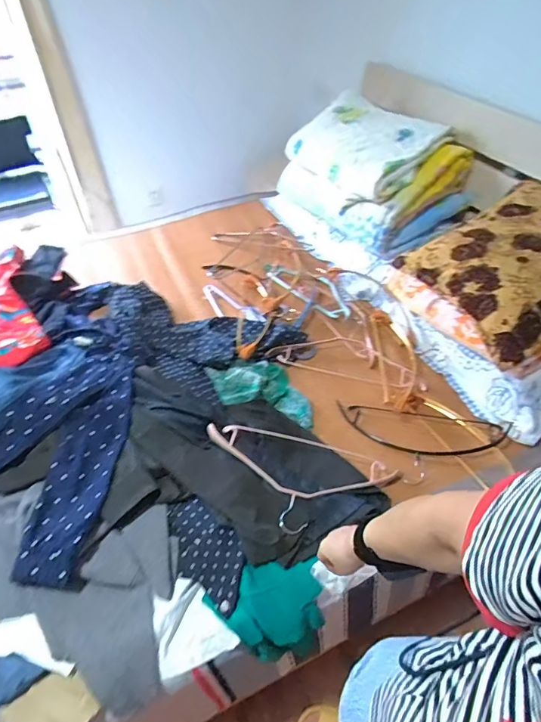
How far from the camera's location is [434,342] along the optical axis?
1193 millimetres

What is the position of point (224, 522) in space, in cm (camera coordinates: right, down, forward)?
(-8.9, 31.5, 80.7)

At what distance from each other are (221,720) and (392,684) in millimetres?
826

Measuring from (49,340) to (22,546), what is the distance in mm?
567

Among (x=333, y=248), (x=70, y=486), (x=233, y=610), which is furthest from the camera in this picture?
(x=333, y=248)

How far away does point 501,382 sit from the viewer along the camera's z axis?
1.020 meters

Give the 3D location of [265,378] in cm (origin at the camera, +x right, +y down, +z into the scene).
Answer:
(-1.3, 4.9, 113.7)

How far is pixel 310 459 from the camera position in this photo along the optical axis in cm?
93.8

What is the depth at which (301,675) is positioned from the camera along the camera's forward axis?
1.009 metres

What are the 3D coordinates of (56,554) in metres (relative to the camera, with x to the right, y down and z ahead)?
(-0.382, 0.346, 0.735)

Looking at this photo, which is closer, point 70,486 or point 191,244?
point 70,486

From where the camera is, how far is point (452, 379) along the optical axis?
3.678 feet

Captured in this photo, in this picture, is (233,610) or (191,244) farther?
(191,244)

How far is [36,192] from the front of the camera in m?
2.112

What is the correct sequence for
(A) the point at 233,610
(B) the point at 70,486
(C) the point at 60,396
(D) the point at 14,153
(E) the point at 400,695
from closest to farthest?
(E) the point at 400,695, (A) the point at 233,610, (B) the point at 70,486, (C) the point at 60,396, (D) the point at 14,153

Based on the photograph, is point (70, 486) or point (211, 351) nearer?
point (70, 486)

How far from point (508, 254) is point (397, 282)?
30.1 cm

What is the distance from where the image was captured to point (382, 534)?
47.4 centimetres

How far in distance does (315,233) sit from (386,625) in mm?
1203

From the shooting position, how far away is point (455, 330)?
3.646ft

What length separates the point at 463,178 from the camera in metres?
1.326

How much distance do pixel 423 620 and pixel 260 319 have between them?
0.901 m

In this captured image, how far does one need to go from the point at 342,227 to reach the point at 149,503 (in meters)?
1.019
